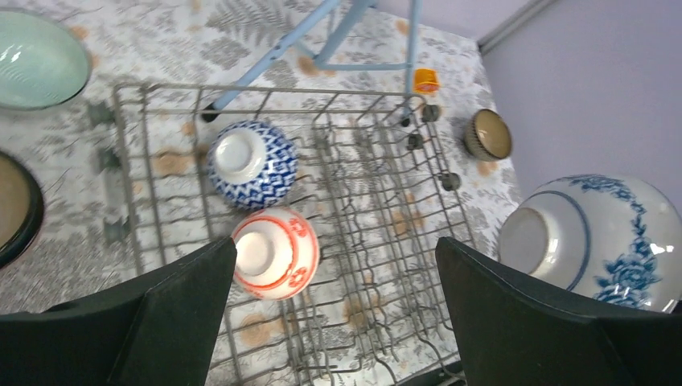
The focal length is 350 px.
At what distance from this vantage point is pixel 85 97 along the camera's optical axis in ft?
1.35

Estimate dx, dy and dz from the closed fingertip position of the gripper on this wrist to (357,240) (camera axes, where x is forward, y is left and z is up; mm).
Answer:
(390, -25, -50)

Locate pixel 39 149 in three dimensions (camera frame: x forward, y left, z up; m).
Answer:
(0.375, 0.332, 0.052)

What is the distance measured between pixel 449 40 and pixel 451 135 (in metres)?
0.27

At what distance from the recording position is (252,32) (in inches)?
22.05

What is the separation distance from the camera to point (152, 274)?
99 mm

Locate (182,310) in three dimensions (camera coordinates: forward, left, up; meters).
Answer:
(0.098, 0.046, -0.032)

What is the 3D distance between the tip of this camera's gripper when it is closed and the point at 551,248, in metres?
0.15

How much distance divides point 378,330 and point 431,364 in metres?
0.12

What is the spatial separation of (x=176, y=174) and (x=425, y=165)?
43.8 centimetres

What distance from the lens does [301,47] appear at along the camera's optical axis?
22.92 inches

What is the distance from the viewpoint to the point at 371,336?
50.1 cm

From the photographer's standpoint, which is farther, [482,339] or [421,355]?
[421,355]

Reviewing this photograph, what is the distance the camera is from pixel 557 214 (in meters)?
0.22

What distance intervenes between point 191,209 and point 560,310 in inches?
17.10

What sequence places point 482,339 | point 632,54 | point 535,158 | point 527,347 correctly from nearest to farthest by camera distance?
1. point 527,347
2. point 482,339
3. point 632,54
4. point 535,158

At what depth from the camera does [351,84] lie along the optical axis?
2.077 ft

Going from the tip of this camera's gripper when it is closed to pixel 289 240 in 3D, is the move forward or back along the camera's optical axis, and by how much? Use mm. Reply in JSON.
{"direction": "forward", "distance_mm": 233}

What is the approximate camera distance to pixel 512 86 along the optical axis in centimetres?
87.4

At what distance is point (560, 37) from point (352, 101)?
53.1 cm

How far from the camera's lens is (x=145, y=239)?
39.9cm

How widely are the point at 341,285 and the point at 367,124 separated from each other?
0.29 m

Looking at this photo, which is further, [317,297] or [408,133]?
[408,133]

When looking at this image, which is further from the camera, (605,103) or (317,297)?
(605,103)

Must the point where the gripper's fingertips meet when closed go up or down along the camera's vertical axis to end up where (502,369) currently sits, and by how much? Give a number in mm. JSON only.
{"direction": "down", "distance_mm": 27}

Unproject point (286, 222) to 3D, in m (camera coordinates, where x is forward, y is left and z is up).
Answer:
(0.393, 0.063, -0.029)

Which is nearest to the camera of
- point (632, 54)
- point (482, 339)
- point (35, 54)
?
point (482, 339)
